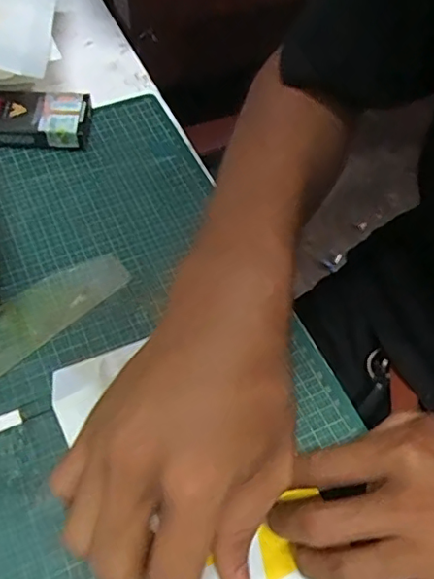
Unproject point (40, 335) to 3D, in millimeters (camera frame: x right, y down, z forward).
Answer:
(-111, 29, 338)

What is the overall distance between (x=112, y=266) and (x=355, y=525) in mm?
224

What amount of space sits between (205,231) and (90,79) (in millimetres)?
271

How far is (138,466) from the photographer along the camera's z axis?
19.3cm

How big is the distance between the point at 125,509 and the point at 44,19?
0.430m

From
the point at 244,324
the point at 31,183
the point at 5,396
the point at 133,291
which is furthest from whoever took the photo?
the point at 31,183

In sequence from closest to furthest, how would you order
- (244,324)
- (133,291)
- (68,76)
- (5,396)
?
(244,324) < (5,396) < (133,291) < (68,76)

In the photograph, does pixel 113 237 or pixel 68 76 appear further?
pixel 68 76

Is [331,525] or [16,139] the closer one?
[331,525]

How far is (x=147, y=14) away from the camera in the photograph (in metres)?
0.512

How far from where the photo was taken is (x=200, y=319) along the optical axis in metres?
0.226

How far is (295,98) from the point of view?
13.12 inches

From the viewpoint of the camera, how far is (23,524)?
10.93 inches

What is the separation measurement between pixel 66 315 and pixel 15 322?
3.2cm

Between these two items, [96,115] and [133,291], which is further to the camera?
[96,115]

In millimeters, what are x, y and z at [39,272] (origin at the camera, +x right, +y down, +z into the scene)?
(-120, -11, 366)

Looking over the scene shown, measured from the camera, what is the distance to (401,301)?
1.411ft

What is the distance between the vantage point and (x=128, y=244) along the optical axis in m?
0.382

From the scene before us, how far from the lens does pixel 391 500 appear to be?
0.236m

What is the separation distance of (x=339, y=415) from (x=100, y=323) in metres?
0.159

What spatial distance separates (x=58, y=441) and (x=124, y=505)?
4.69 inches

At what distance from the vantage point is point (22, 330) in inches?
13.31

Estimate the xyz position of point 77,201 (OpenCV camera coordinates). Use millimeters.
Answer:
(-103, -64, 402)
